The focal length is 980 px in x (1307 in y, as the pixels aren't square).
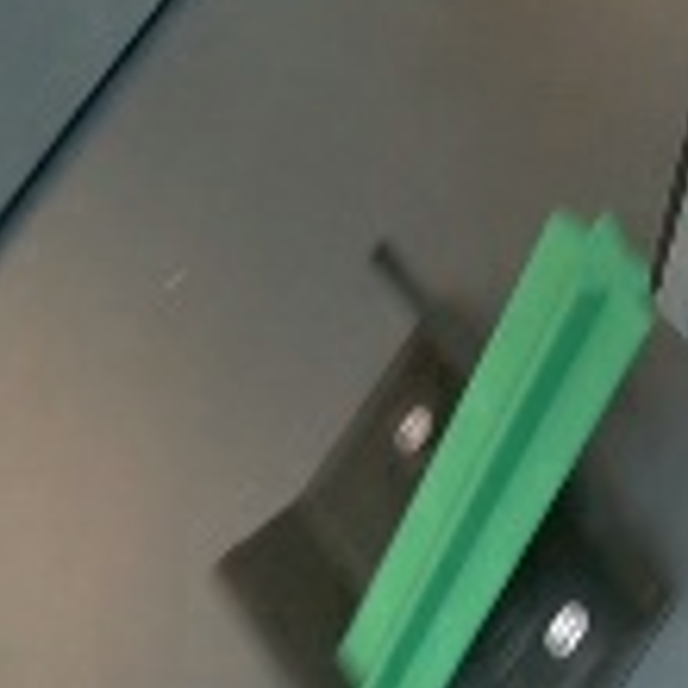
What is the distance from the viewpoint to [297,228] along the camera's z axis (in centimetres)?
40.2

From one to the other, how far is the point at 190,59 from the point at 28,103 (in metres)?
0.072

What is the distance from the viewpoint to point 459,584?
0.302m

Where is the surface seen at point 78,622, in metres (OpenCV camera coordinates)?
(-0.105, 0.082, 0.409)

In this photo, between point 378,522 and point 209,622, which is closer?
point 378,522

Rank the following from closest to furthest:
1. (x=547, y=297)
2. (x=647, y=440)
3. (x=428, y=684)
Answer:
(x=547, y=297) → (x=428, y=684) → (x=647, y=440)

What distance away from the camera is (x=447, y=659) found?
313 millimetres

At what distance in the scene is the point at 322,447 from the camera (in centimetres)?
38.6

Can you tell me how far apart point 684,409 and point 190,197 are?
21.2cm

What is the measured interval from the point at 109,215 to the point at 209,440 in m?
0.091

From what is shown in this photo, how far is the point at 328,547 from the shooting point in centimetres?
37.1

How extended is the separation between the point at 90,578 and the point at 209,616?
0.054m

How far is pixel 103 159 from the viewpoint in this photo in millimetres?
437

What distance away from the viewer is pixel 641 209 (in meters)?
0.357

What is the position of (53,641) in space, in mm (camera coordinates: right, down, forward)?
(-116, 88, 412)

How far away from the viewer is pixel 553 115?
14.69 inches

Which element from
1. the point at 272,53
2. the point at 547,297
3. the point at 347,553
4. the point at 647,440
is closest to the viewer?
the point at 547,297

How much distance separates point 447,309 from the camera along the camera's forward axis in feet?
1.234

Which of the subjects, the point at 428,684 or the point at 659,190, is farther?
the point at 659,190

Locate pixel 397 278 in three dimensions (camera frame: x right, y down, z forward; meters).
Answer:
(0.017, -0.016, 0.313)

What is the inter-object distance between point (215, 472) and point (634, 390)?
0.541 ft

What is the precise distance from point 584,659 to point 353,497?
3.70 inches

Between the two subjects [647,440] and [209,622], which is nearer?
[647,440]
